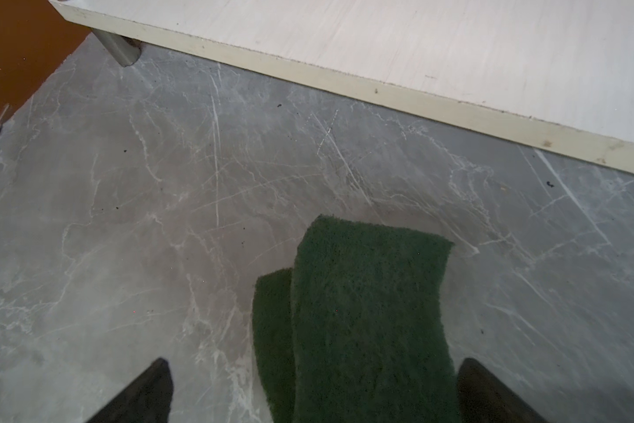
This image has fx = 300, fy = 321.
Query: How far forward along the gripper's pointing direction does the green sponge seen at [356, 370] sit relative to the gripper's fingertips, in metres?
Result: The green sponge seen at [356, 370]: 0.019 metres.
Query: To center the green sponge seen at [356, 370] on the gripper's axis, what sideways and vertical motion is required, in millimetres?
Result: Move the gripper 18 millimetres right and 22 millimetres down.
